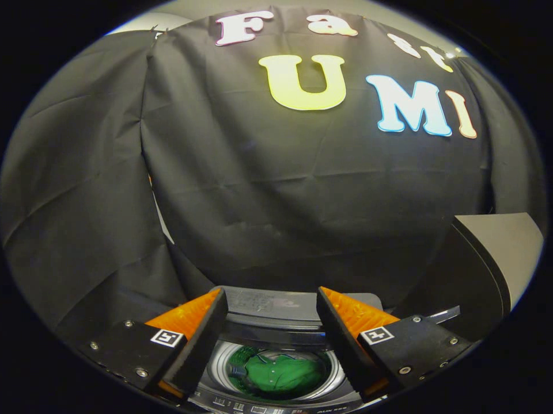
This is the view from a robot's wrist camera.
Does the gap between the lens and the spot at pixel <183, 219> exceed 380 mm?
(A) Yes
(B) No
(A) Yes
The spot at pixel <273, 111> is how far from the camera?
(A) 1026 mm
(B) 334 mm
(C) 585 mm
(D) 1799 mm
(C) 585 mm
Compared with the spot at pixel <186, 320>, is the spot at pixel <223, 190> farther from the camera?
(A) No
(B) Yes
(B) Yes
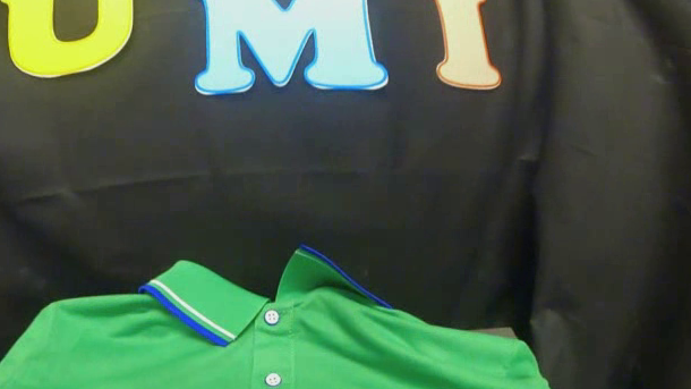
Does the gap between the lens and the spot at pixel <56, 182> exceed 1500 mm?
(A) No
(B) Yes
(A) No
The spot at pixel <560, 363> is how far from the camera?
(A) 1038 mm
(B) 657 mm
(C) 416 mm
(B) 657 mm
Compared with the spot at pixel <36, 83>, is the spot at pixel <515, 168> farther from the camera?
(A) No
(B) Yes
(B) Yes
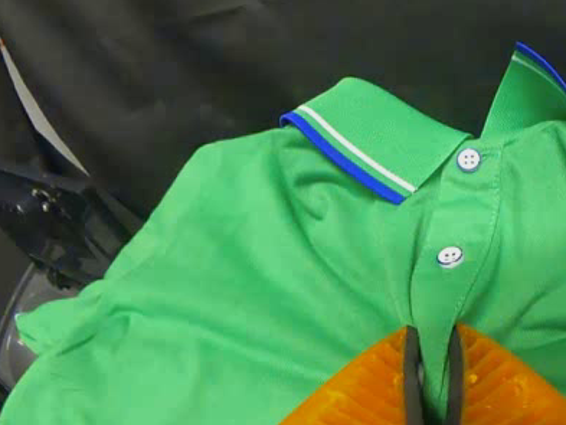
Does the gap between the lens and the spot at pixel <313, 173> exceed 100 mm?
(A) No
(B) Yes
(B) Yes
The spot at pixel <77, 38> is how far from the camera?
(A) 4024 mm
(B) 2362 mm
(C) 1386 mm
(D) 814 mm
(D) 814 mm
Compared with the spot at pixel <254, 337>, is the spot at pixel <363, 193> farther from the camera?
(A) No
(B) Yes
(B) Yes
